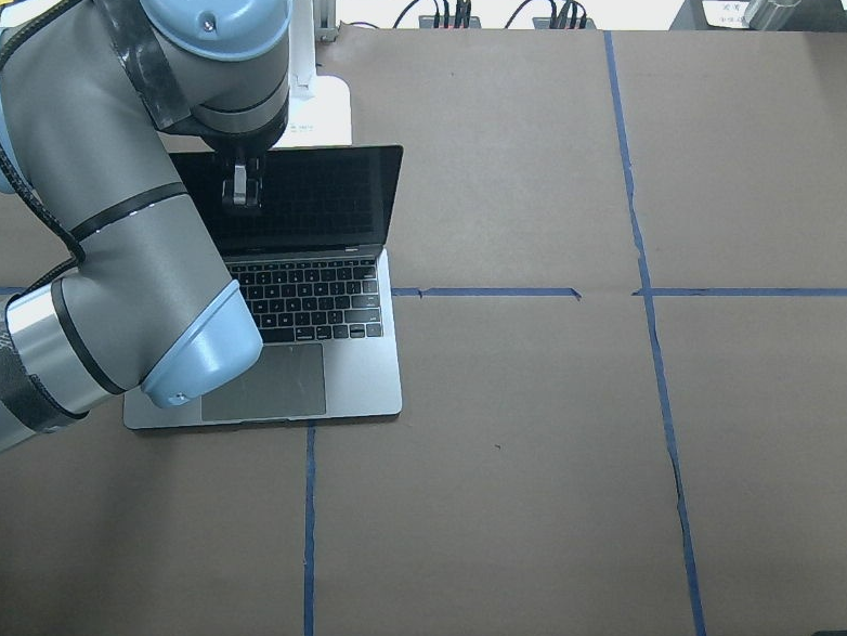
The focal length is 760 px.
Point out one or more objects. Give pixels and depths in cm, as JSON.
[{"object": "metal cylinder on box", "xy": [765, 11], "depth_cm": 107.6}, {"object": "usb hub with cables", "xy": [461, 7], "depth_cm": 113.4}]
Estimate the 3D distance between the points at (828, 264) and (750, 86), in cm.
27.6
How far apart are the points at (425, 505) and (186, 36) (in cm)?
55.5
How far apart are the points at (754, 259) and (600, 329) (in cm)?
21.9
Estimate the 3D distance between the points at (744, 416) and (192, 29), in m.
0.746
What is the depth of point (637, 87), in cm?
101.2
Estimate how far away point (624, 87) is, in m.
1.011
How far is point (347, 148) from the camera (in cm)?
92.6
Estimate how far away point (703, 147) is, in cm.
97.6
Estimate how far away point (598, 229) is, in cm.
93.3
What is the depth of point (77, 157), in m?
0.392
